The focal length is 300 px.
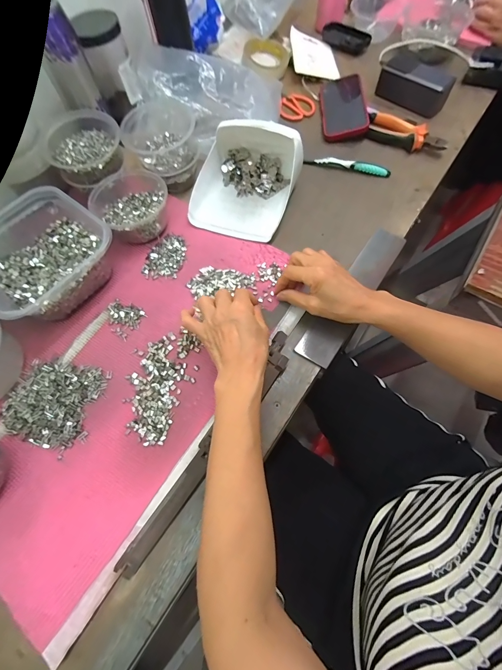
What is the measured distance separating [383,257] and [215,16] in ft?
2.065

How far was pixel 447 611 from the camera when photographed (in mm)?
216

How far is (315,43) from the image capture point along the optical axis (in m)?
0.678

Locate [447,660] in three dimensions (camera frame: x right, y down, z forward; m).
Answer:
(0.123, 0.204, 0.189)

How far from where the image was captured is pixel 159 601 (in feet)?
1.008

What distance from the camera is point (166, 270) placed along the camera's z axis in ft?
1.496

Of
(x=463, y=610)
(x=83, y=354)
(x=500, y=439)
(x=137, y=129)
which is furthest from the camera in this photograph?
(x=500, y=439)

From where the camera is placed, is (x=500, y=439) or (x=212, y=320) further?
(x=500, y=439)

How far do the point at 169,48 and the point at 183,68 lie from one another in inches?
2.30

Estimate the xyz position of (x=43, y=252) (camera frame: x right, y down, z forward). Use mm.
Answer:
(-318, -126, 460)

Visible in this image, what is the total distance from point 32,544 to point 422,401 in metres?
1.147

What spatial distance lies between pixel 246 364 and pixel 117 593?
0.886 feet

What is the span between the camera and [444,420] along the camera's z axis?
105.3cm

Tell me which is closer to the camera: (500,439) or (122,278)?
(122,278)

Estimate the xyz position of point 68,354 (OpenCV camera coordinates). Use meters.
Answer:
(-0.250, 0.026, 0.411)

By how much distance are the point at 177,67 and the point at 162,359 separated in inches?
20.60

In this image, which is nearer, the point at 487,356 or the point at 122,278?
the point at 487,356

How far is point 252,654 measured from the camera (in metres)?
0.211

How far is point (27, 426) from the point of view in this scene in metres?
0.365

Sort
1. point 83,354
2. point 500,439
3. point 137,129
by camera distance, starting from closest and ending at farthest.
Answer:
point 83,354, point 137,129, point 500,439

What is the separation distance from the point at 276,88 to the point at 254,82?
0.058 m

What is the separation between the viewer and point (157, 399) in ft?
1.232

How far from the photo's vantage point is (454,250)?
718mm
